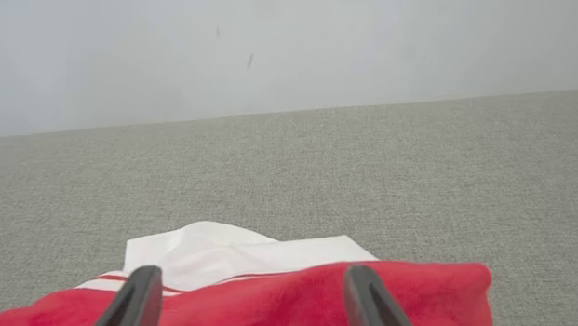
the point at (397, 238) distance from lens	234 mm
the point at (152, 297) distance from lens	93 mm
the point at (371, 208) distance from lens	257 mm
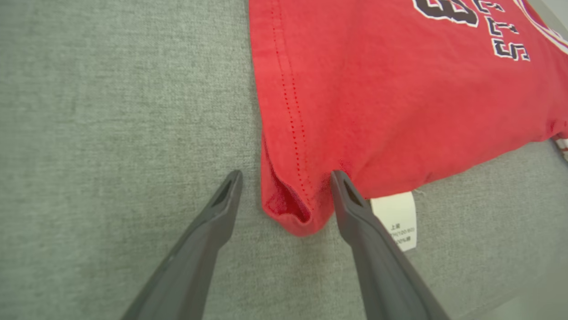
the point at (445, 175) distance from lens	127 mm
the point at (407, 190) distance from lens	119 mm
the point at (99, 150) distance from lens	80 mm
